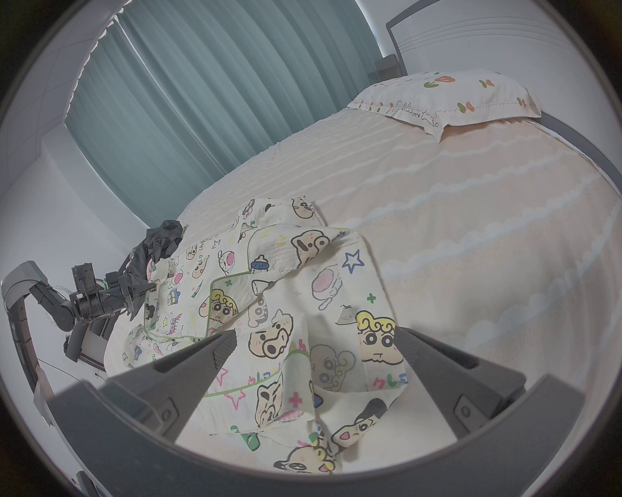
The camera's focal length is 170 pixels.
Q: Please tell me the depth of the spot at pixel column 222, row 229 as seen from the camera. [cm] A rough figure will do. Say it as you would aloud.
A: forty-one centimetres
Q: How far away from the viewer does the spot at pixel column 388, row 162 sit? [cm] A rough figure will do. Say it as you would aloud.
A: twenty-five centimetres
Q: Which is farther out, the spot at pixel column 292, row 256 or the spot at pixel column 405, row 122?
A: the spot at pixel column 405, row 122
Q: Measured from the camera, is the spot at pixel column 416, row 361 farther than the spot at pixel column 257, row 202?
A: no
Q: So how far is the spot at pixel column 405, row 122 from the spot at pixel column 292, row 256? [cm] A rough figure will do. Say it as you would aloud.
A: forty-five centimetres
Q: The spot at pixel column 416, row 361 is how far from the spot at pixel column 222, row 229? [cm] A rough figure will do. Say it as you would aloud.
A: forty-six centimetres
